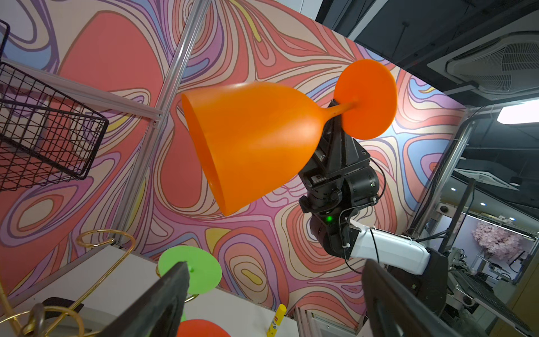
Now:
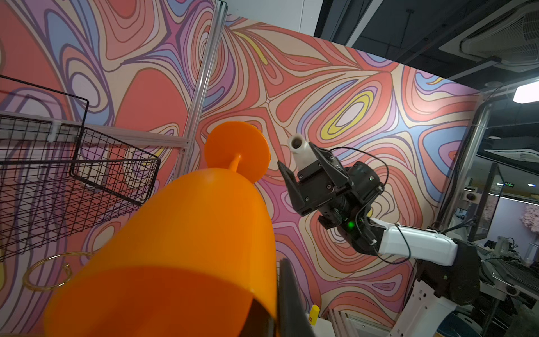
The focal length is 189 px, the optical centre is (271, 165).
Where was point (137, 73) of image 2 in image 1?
[97, 14]
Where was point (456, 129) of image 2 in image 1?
[439, 141]
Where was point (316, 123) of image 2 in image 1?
hidden
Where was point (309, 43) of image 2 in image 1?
[308, 27]
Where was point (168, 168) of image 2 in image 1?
[134, 141]
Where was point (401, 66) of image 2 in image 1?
[397, 69]
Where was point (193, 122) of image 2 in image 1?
[168, 92]
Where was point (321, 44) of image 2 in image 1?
[321, 31]
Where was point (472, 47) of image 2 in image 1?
[456, 69]
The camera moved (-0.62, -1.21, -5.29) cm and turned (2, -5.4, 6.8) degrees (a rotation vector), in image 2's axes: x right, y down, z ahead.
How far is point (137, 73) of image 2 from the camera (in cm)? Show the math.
Same point in image 1: (97, 14)
Lens distortion: small, but non-square pixels can throw off triangulation
Depth ≈ 47.2 cm
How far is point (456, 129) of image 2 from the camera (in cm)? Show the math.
Same point in image 1: (439, 141)
Lens distortion: small
With the camera's turn undone = (439, 141) rotated by (-2, 5.4, -6.8) degrees = (469, 123)
Shift in x = 469 - 456 = 13 px
Pixels from centre = 469 - 271 = 198 px
Depth = (focal length · move right - pixels from centre · move ahead) / shift = (189 · (-0.62) - 198 · (-5.29)) / 13 = (-117.18 - (-1047.42)) / 13 = 930.24 / 13 = 71.6 cm
